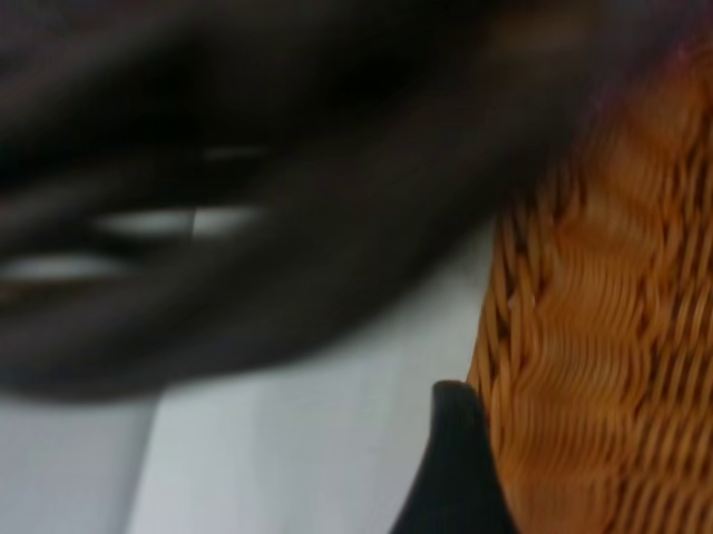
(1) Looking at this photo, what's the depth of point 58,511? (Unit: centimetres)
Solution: 40.3 centimetres
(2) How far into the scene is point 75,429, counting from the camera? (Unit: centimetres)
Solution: 41.0 centimetres
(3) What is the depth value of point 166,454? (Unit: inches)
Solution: 14.7 inches
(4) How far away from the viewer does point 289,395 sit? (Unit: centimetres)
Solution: 34.1 centimetres
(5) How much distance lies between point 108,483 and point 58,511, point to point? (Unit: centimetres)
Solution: 4.2 centimetres
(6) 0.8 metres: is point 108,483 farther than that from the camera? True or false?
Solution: false
